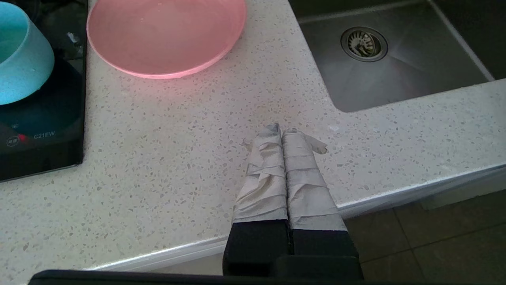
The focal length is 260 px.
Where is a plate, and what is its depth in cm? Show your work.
Pixel: (166, 36)
Edge pixels: (88, 39), (237, 39)
Span in the image = 237 - 88 = 149 px
Actual span ≈ 17.7 cm
Distance from the camera = focal length * actual span / span in the image = 260 * 17.7 / 149 = 30.9 cm
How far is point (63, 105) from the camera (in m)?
0.298
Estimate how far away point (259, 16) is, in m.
0.367
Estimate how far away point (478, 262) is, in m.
1.005
